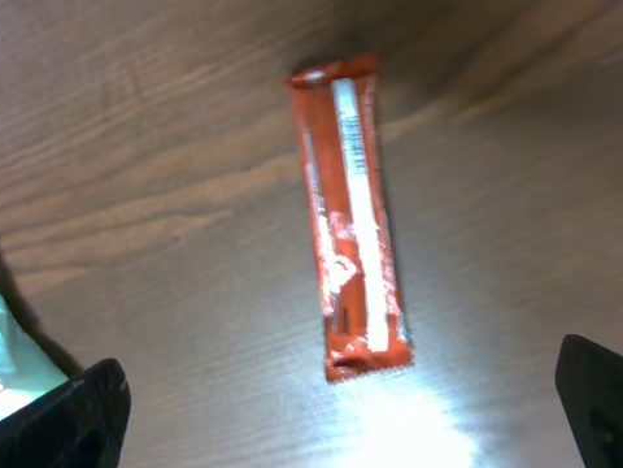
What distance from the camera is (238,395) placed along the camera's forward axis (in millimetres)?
269

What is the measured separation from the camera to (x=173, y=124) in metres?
0.26

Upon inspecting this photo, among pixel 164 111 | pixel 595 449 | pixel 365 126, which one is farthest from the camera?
pixel 164 111

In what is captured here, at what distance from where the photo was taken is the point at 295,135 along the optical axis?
9.72 inches

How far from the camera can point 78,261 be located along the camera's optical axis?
282 mm

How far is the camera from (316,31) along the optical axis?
0.784ft

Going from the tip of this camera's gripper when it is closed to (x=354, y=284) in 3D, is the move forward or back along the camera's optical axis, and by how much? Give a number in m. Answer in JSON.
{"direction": "forward", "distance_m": 0.135}

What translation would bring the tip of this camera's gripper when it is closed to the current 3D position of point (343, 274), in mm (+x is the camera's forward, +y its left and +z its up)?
(136, -14, 12)

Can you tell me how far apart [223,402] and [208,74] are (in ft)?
0.67

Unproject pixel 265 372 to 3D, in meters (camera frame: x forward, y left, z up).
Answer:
(0.264, 0.028, -0.086)

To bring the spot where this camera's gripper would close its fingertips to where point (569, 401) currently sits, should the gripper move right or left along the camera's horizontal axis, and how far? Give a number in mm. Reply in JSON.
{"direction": "right", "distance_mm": 50}

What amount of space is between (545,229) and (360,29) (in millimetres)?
152

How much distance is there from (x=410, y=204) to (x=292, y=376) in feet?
0.42

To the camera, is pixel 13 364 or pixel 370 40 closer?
pixel 370 40

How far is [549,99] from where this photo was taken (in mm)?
219

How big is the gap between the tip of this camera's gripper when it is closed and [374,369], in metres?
0.15

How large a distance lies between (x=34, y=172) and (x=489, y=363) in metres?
0.31

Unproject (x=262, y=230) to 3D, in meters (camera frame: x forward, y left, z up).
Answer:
(0.256, 0.029, 0.002)

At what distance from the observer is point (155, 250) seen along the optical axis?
271 millimetres

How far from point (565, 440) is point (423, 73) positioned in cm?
22.3

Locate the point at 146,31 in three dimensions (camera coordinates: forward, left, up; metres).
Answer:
(0.259, 0.100, 0.123)

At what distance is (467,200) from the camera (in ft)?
0.76

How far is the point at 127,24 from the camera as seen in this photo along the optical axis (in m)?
0.26

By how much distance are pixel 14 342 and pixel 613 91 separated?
1.266 ft

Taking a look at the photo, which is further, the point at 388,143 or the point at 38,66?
the point at 38,66

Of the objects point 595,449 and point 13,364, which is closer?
point 595,449

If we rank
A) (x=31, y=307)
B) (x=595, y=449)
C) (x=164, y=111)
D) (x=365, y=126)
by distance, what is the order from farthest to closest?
1. (x=31, y=307)
2. (x=164, y=111)
3. (x=365, y=126)
4. (x=595, y=449)
